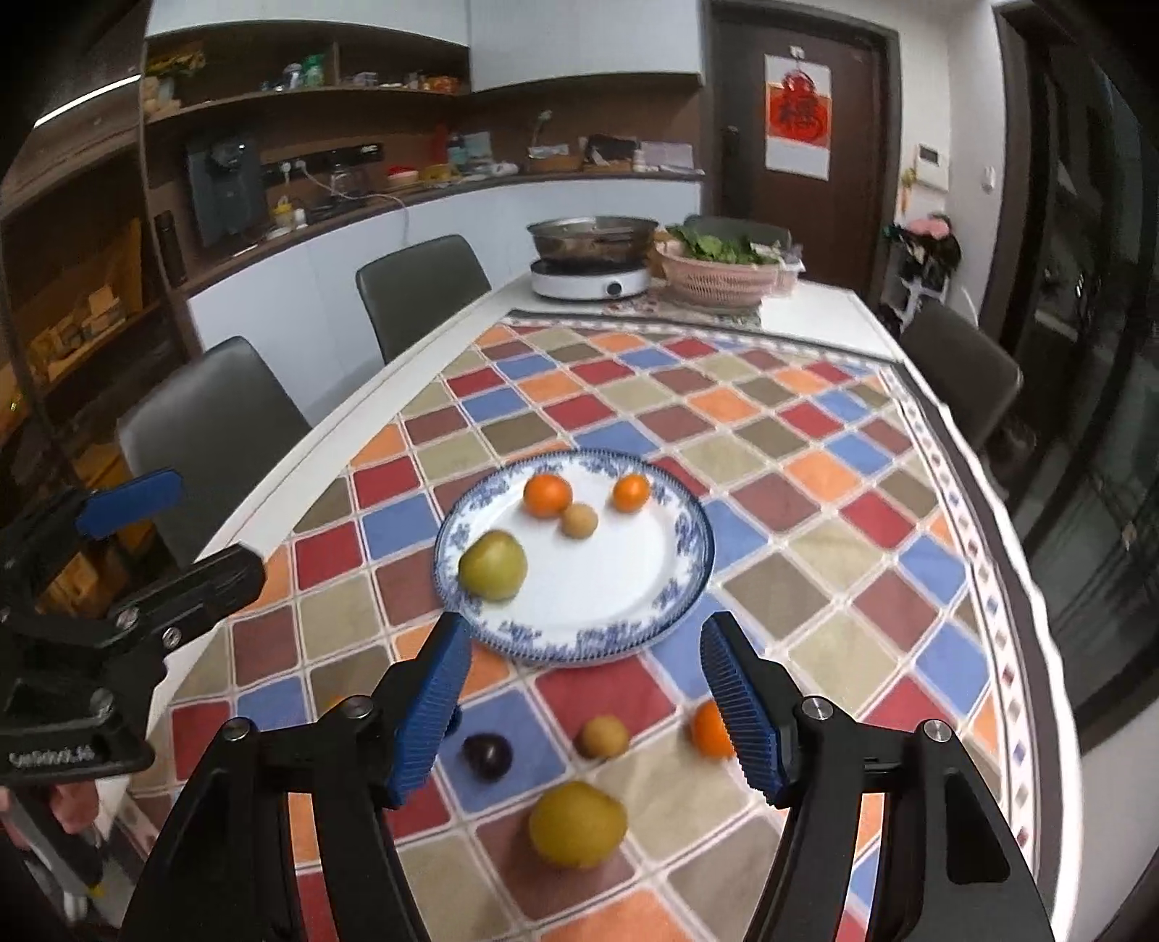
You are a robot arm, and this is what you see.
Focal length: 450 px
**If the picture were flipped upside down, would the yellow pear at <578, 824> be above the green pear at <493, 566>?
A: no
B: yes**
B: yes

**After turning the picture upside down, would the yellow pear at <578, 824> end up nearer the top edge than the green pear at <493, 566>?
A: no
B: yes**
B: yes

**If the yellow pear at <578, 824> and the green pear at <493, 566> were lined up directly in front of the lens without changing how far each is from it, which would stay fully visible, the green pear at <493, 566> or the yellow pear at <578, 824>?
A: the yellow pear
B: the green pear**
A: the yellow pear

